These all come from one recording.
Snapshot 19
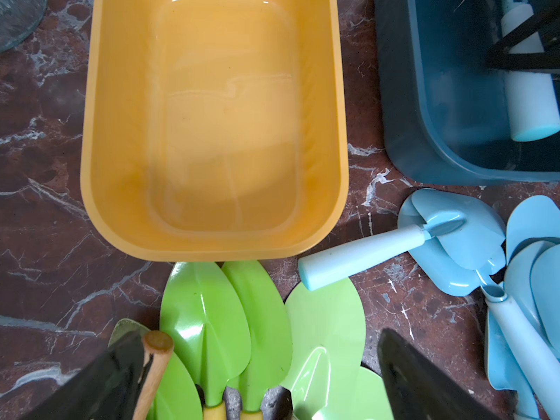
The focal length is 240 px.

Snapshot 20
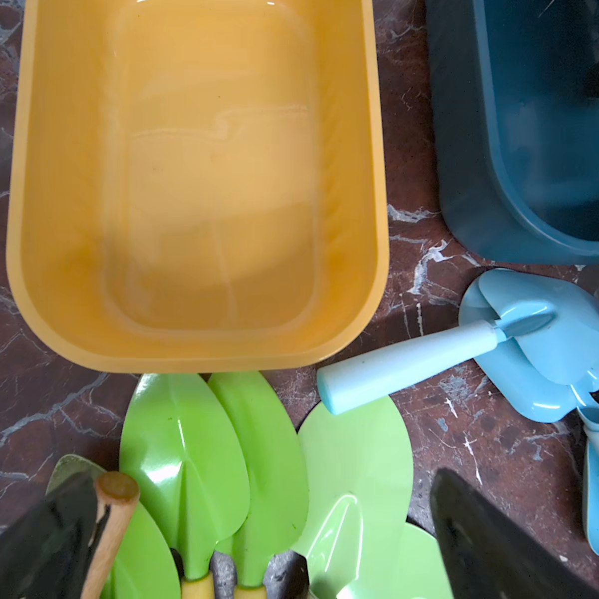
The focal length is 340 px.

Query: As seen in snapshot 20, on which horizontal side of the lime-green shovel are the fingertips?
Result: right
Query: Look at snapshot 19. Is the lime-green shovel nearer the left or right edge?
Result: left
